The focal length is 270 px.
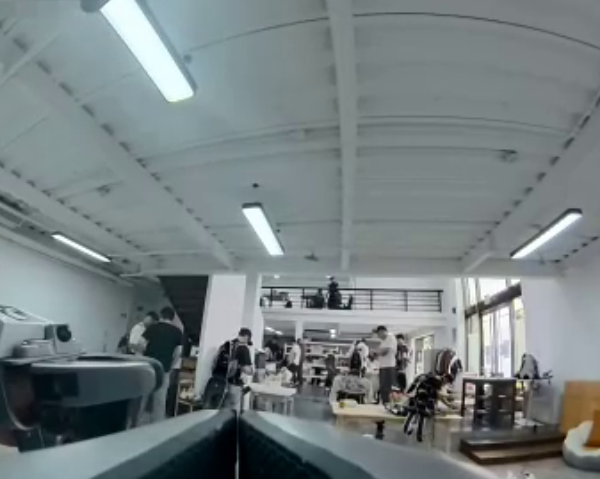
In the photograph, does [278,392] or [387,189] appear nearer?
[387,189]

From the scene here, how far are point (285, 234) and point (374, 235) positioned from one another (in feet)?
3.864

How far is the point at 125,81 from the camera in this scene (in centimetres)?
141.7

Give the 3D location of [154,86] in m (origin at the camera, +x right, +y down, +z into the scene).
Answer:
(-0.914, -1.059, 1.506)

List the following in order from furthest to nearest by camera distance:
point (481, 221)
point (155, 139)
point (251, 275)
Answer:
point (251, 275), point (481, 221), point (155, 139)

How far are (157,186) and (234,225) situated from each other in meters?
1.165

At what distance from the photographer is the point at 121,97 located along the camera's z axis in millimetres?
1527

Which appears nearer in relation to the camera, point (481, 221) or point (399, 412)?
point (399, 412)

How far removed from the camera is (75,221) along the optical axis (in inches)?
117.14

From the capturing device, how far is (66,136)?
1735 millimetres

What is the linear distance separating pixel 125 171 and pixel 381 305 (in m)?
5.902

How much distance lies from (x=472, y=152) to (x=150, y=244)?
14.713 ft

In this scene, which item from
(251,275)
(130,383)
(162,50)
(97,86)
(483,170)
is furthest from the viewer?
(251,275)

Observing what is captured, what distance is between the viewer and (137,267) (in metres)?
4.336

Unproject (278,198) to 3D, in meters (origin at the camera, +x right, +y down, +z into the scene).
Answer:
(-0.220, -0.437, 2.829)

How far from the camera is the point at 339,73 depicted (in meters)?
1.380

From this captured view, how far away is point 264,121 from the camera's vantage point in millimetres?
1879

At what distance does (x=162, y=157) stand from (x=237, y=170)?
0.691 meters

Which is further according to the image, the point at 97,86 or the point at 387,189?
the point at 387,189

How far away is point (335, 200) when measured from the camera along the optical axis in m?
2.840

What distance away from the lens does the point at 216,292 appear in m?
4.585

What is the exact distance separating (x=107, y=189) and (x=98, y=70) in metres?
1.623

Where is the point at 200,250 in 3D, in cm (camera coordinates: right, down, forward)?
(-165.2, 15.4, 421.2)
